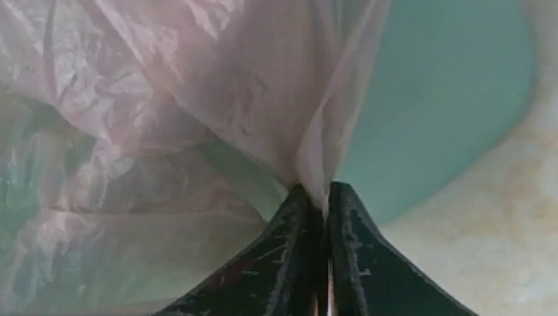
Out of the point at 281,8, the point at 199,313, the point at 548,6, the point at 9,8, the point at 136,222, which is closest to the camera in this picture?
the point at 199,313

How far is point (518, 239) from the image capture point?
312mm

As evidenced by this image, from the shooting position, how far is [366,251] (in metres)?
0.103

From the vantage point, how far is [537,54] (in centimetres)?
31.1

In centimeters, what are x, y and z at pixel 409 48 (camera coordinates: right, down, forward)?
(7.0, -5.9, 33.8)

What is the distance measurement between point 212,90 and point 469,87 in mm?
184

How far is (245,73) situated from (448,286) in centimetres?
20.0

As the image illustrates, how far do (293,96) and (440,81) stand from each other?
0.182 m

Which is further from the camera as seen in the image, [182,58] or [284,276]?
[182,58]

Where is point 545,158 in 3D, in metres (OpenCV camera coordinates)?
(0.131, 0.001, 0.307)

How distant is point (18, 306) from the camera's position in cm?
21.0

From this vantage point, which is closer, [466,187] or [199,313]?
[199,313]

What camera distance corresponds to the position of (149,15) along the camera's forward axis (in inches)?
7.81

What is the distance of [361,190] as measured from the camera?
35.2 centimetres

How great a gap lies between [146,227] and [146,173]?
0.016 m

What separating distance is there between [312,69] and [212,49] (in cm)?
3.3

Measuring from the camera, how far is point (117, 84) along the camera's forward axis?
0.203 m

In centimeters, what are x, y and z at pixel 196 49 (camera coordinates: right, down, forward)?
(-2.4, -3.1, 18.8)

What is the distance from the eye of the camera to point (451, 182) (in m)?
0.331

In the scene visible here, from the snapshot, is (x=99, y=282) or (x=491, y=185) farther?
(x=491, y=185)

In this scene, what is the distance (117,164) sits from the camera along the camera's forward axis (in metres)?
0.201

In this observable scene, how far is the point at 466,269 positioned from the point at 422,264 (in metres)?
0.023

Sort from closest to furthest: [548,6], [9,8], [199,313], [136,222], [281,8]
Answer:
[199,313] → [281,8] → [136,222] → [9,8] → [548,6]
